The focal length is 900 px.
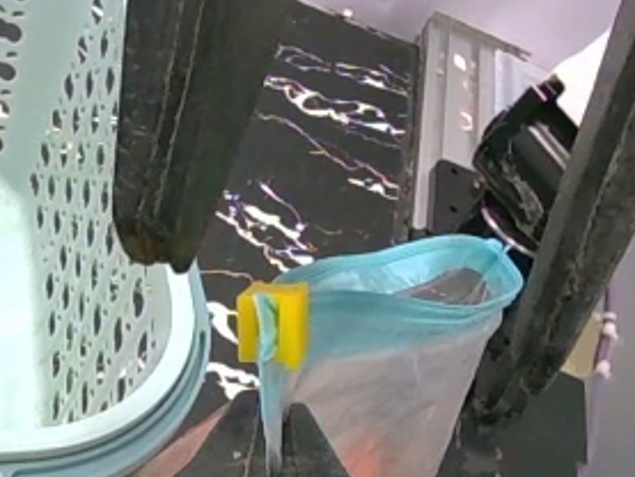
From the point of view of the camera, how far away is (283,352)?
0.134 meters

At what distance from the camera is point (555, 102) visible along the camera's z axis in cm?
49.5

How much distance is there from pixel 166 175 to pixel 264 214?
45.7 centimetres

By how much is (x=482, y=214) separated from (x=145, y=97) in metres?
0.475

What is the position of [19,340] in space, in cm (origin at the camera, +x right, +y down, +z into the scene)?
(-14.5, 5.0, 43.1)

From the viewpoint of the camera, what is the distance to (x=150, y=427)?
0.798 ft

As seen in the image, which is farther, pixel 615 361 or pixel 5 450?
pixel 615 361

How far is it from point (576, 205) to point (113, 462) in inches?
6.64

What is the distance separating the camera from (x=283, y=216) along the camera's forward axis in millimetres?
568

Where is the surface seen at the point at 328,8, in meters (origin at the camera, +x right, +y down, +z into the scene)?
(0.009, -0.195, 0.784)

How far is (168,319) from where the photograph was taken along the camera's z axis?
0.272 m

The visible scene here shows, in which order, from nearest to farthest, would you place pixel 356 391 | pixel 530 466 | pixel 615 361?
pixel 356 391, pixel 530 466, pixel 615 361

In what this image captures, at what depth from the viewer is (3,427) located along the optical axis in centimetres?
39.9

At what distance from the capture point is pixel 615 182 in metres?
0.098

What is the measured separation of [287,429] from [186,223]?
0.036 m

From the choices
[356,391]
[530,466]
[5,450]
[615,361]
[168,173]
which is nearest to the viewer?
[168,173]

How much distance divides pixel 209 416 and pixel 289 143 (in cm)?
22.9

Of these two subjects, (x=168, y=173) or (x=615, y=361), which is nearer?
(x=168, y=173)

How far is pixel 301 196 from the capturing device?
588mm

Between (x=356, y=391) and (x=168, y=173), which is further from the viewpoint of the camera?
(x=356, y=391)

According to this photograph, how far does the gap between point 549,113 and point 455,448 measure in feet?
0.625

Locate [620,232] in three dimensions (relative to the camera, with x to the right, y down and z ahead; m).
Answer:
(0.033, -0.001, 0.101)

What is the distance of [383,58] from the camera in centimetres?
73.1
